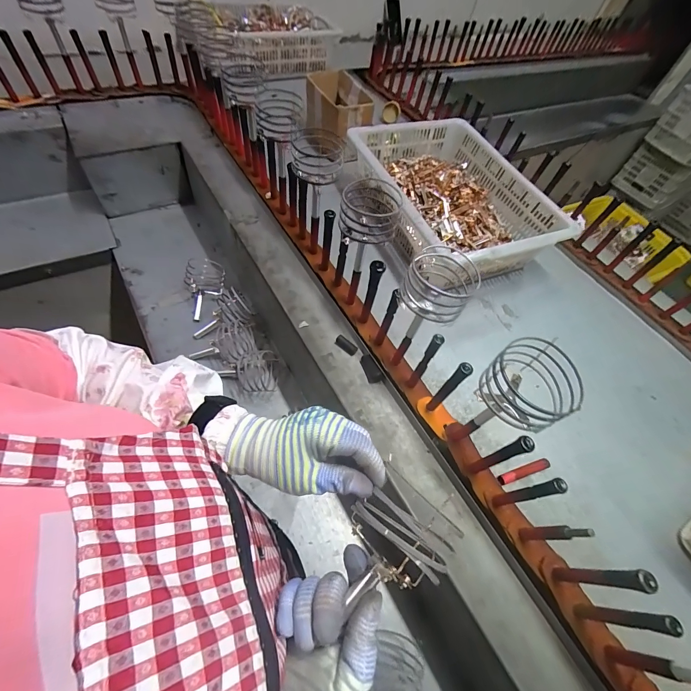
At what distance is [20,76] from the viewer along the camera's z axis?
77.9 cm

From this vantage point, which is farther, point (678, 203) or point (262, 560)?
point (678, 203)

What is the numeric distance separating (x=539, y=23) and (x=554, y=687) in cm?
190.7

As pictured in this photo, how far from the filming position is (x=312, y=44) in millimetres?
984

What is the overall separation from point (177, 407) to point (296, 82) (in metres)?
1.227

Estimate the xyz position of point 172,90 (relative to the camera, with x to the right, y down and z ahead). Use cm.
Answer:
(-47.0, -69.0, 90.6)

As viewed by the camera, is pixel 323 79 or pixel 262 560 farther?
pixel 323 79

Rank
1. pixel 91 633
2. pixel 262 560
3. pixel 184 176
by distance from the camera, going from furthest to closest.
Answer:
pixel 184 176 > pixel 262 560 > pixel 91 633

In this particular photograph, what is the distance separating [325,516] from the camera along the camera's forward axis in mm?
639

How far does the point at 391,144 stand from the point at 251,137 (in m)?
0.352

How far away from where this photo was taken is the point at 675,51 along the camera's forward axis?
57.75 inches

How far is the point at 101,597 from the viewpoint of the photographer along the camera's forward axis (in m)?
0.167

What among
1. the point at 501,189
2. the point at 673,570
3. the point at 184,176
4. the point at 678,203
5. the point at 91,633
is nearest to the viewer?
the point at 91,633

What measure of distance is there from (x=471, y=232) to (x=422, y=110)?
56.7cm

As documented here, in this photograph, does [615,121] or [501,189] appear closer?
[501,189]

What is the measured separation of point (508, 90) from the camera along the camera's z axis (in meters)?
1.444

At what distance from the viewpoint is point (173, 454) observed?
25.6cm

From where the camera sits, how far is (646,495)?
22.24 inches

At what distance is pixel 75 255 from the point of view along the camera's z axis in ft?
2.786

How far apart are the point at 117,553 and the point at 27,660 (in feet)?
0.160

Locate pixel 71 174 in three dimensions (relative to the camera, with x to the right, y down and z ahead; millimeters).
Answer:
(-686, -428, 839)

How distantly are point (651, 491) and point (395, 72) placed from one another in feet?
4.228

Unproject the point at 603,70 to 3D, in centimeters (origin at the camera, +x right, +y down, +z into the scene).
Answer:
(114.2, -121.8, 148.0)
